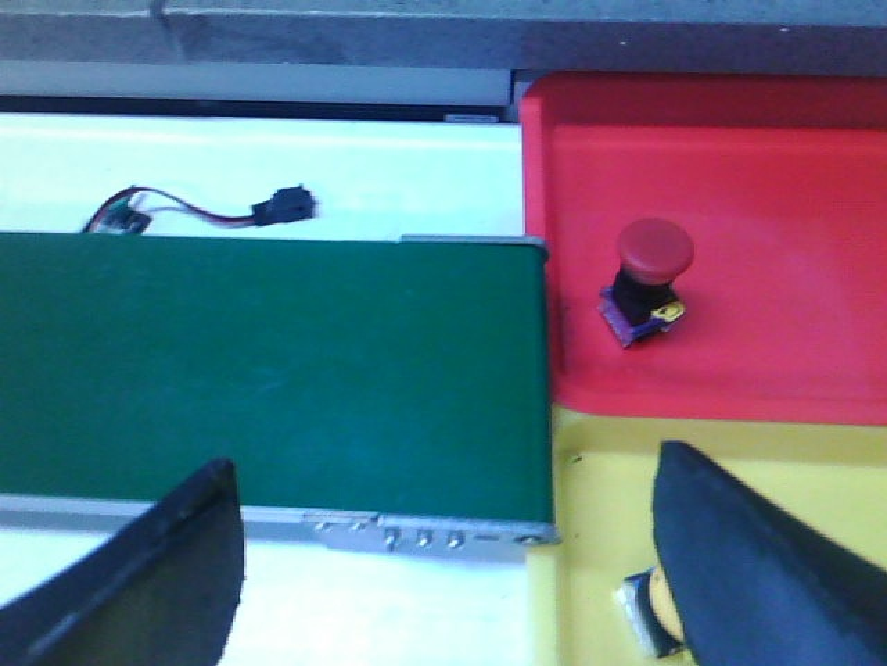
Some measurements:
How far would the fingers have to move in a straight line to touch the yellow tray at pixel [823, 472]? Answer in a sentence.
The straight-line distance between the gripper tips and the yellow tray at pixel [823, 472] is 327 millimetres.
Which is closer to the gripper's jaws: the red button, or the red tray at pixel [765, 165]? Answer in a sentence.
The hand is nearer to either the red button or the red tray at pixel [765, 165], and that one is the red button.
